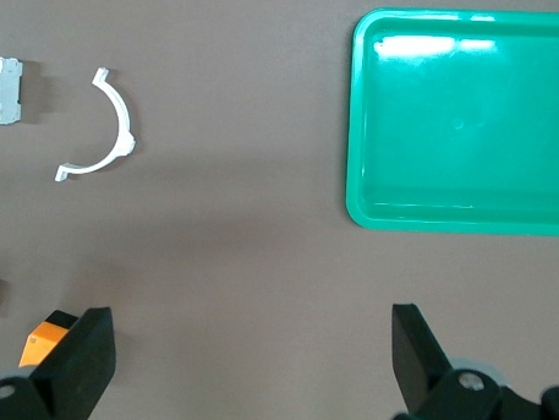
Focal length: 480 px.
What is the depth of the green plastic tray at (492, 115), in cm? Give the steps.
Actual span ~ 26.1 cm
Opposite edges: (489, 231), (496, 12)
Apparent span = sqrt((496 - 489)**2 + (231 - 12)**2) = 219 px
Distance from the camera = focal length * actual span / apparent span = 480 * 26.1 / 219 = 57.2 cm
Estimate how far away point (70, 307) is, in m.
0.627
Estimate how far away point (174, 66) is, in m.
0.586
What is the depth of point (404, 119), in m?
0.586
